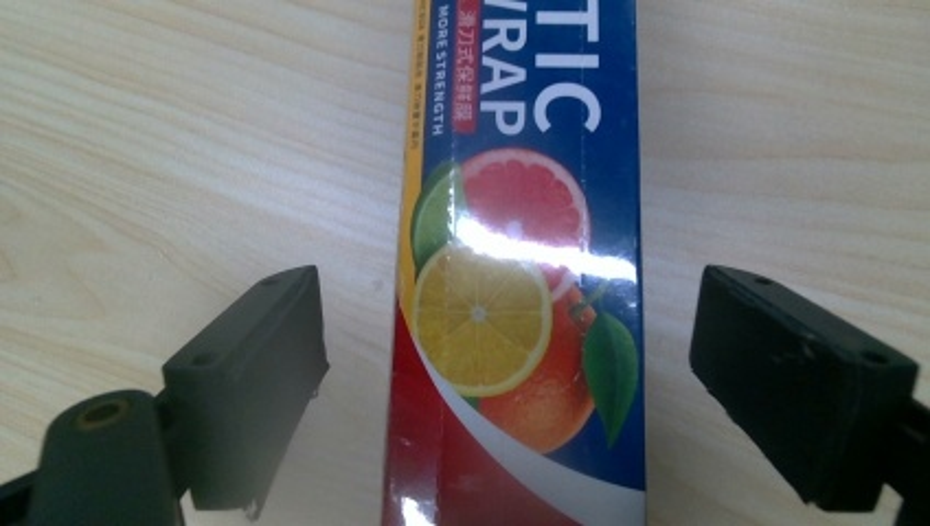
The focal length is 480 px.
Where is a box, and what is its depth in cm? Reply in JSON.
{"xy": [518, 437], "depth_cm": 9.1}
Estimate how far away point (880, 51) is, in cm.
14.5
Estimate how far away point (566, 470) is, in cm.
9.0
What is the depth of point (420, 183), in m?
0.102
